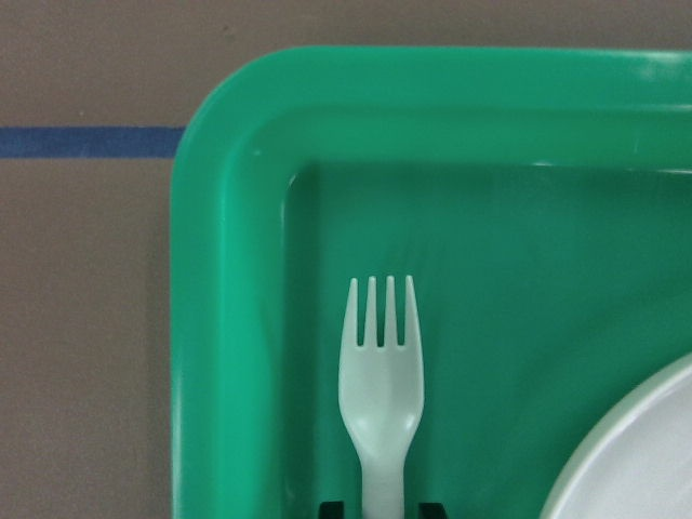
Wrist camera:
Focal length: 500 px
What's the spatial distance between the surface at 508,109 and the surface at 474,102 in m? Roughly is fine.
Answer: Around 0.01 meters.
What is the distance between the camera and the surface at 23,77 in m? Roughly is fine.
Answer: Its depth is about 0.16 meters.
Compare the depth of the surface at 474,102 and the surface at 444,233. Which is farther?
Answer: the surface at 444,233
